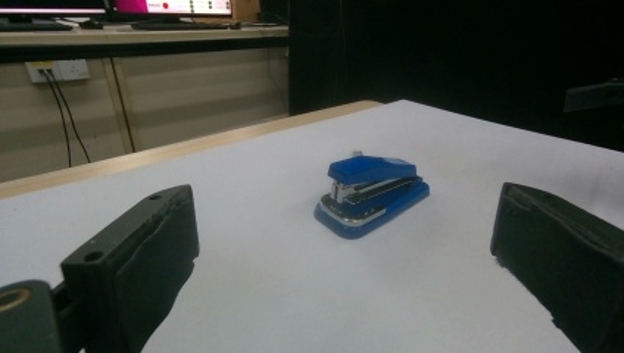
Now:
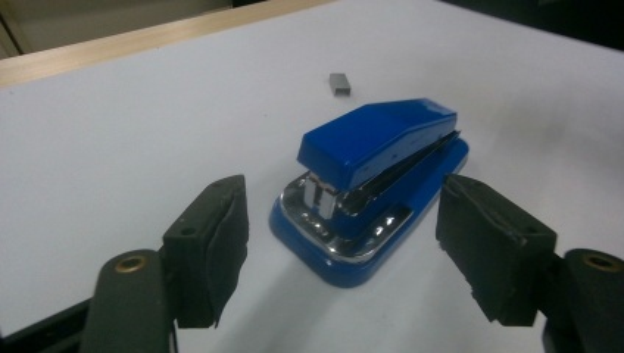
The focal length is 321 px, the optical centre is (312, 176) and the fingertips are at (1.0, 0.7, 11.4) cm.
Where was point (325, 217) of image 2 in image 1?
[339, 202]
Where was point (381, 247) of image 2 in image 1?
[369, 222]
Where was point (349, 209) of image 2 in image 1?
[351, 201]
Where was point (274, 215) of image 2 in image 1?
[317, 210]
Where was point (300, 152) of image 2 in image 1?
[328, 171]
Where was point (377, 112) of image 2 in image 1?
[365, 158]
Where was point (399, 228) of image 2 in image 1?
[379, 215]
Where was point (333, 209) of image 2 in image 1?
[342, 198]
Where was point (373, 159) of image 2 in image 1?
[359, 173]
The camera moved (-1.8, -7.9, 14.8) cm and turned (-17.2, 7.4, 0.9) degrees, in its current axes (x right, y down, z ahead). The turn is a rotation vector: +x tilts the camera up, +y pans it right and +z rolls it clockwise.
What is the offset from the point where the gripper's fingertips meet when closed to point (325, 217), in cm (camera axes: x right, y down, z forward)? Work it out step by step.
Same point in image 1: (339, 202)
Lens distortion: small
Corrected for the turn = (339, 202) rotated by (17.2, -7.4, -0.9) degrees = (297, 104)
Parallax in y = 104 − 217 = -113 px
Pixels from centre = 104 − 176 = -72 px
Depth = (focal length × move down − pixels from centre × move ahead) / parallax = (321 × (-7.9) − (-72) × 14.8) / (-113) = (-2535.9 − (-1065.6)) / (-113) = -1470.3 / (-113) = 13.0 cm
Right of the camera = (x − centre x) × depth / focal length = (325 − 312) × 13.0 / 321 = 0.5 cm
Down from the camera = (y − centre y) × depth / focal length = (217 − 176) × 13.0 / 321 = 1.7 cm
Offset = (right, down, depth) − fingertips = (0.5, 1.7, 13.0) − (1.0, 0.7, 11.4) = (-0.5, 1.0, 1.6) cm
Between the fingers? maybe
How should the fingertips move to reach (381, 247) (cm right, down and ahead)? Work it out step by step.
Same point in image 1: (369, 222)
Lens distortion: small
Corrected for the turn = (369, 222) rotated by (17.2, -7.4, -0.9) degrees = (327, 124)
Parallax in y = 124 − 247 = -123 px
Pixels from centre = 124 − 176 = -52 px
Depth = (focal length × move down − pixels from centre × move ahead) / parallax = (321 × (-7.9) − (-52) × 14.8) / (-123) = (-2535.9 − (-769.6)) / (-123) = -1766.3 / (-123) = 14.4 cm
Right of the camera = (x − centre x) × depth / focal length = (381 − 312) × 14.4 / 321 = 3.1 cm
Down from the camera = (y − centre y) × depth / focal length = (247 − 176) × 14.4 / 321 = 3.2 cm
Offset = (right, down, depth) − fingertips = (3.1, 3.2, 14.4) − (1.0, 0.7, 11.4) = (2.1, 2.5, 3.0) cm
Between the fingers? no
